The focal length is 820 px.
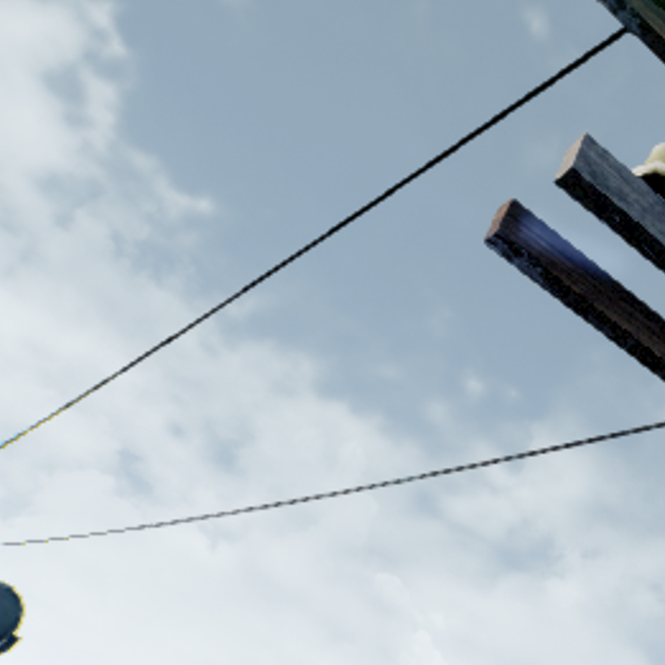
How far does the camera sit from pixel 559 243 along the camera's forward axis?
1861 mm

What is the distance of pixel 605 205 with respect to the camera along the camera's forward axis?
160 cm

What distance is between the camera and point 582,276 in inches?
72.9

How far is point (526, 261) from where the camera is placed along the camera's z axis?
1823mm

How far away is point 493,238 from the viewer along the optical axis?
71.6 inches

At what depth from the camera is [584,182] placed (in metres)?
1.58
